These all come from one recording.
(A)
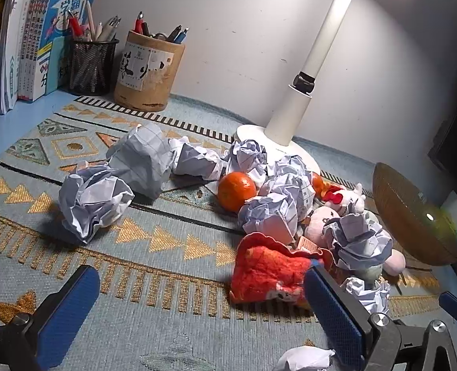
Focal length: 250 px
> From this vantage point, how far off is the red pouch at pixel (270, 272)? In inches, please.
6.5 inches.
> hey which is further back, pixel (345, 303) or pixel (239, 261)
Pixel (239, 261).
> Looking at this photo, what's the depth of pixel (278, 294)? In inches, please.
6.5 inches.
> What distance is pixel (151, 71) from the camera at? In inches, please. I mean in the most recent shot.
12.8 inches.
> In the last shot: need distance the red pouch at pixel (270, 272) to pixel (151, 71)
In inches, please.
12.5 inches.
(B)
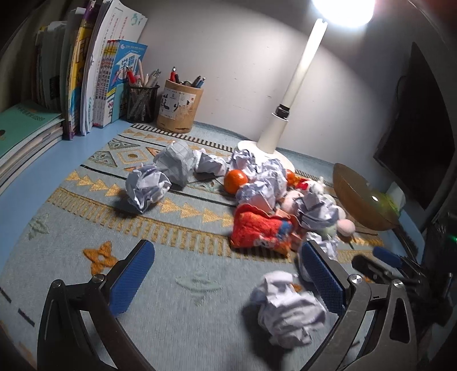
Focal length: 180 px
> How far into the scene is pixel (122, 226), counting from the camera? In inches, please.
6.6 inches.
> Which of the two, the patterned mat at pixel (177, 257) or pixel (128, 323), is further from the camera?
The patterned mat at pixel (177, 257).
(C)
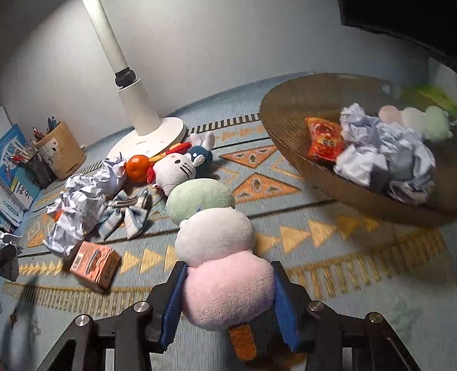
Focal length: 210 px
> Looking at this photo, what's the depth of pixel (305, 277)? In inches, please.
5.5 inches.
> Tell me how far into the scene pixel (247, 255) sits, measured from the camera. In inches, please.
4.2 inches.
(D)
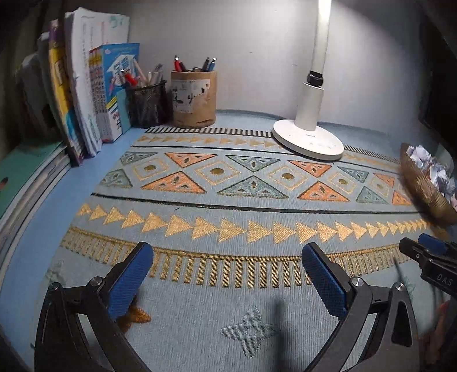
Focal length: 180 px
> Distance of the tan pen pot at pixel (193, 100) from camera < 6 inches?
No.
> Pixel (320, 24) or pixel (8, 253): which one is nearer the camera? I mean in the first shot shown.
Pixel (8, 253).
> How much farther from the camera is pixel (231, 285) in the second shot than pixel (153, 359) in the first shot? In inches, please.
2.0 inches.
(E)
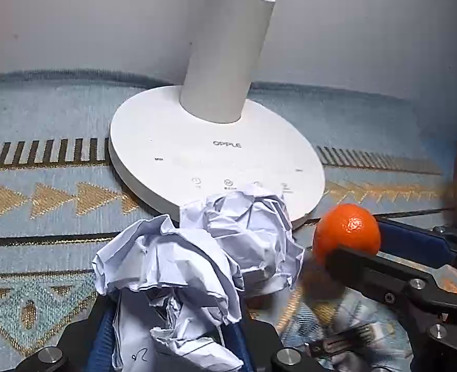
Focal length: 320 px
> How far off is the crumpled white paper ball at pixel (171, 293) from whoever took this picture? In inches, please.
3.6 inches.
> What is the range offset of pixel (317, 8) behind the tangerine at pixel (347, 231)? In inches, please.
5.4 inches.
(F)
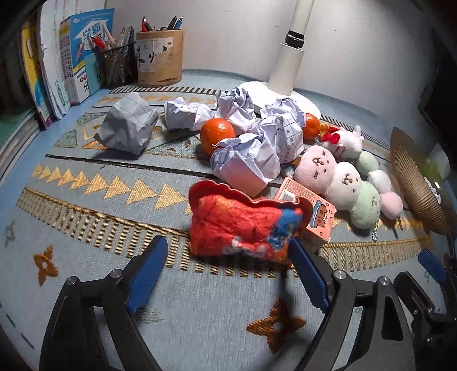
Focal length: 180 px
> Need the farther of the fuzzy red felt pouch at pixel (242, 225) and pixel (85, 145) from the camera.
Pixel (85, 145).
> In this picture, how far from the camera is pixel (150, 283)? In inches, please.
3.2 inches.
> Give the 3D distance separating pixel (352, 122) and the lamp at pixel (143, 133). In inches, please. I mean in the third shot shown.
13.3 inches.
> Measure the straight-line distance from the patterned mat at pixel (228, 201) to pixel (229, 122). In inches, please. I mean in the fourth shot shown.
9.7 inches.
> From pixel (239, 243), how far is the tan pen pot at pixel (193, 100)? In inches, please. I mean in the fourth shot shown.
11.0 inches.
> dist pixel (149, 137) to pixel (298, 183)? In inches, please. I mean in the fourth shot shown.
11.4 inches.
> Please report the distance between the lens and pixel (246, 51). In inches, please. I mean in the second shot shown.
14.0 inches.
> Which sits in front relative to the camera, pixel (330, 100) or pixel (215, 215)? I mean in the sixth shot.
Pixel (215, 215).
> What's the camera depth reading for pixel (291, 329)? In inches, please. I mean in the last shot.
3.6 inches.
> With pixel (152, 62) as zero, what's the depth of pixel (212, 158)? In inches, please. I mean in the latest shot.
-3.7 inches.
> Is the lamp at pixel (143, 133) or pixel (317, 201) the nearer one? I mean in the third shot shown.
Pixel (317, 201).
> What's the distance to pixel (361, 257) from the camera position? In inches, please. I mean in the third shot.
5.4 inches.
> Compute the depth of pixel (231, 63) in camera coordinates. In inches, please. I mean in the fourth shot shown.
13.4 inches.
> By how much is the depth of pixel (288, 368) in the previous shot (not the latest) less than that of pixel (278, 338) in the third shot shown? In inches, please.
1.5 inches.
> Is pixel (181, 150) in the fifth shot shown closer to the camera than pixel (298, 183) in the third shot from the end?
Yes.
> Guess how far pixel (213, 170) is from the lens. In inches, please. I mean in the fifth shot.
7.7 inches.
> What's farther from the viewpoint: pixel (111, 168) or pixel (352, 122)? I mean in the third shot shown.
Pixel (111, 168).
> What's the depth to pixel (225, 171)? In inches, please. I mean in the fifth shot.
7.8 inches.
